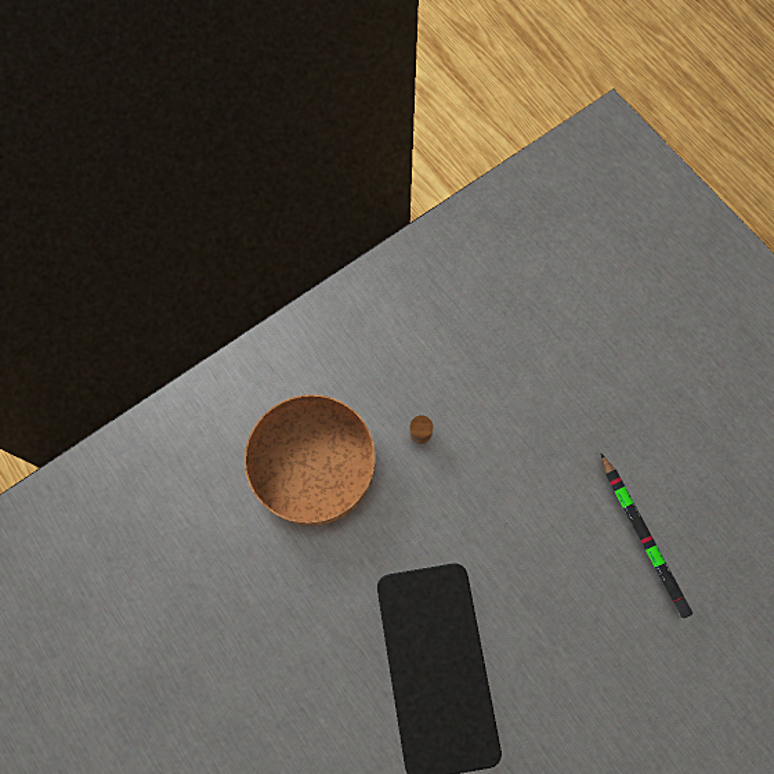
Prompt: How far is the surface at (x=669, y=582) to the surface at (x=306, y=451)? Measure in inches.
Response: 12.8

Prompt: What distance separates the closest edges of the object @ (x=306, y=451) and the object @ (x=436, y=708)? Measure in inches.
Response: 2.4

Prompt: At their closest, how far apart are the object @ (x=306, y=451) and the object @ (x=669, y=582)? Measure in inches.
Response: 7.7

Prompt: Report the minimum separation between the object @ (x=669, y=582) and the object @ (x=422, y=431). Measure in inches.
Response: 5.8

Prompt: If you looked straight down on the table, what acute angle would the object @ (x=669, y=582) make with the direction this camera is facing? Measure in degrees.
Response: 22

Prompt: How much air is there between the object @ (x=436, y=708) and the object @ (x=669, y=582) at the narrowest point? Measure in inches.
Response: 5.7

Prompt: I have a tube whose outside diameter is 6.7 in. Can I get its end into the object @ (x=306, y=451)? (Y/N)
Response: N

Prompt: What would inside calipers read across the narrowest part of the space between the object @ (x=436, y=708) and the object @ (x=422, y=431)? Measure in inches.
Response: 4.2

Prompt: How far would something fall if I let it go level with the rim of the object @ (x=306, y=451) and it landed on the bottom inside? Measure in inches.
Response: 1.0

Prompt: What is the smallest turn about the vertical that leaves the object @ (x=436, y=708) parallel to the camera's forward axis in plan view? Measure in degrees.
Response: 8

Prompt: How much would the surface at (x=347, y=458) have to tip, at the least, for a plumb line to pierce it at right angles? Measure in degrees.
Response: 0

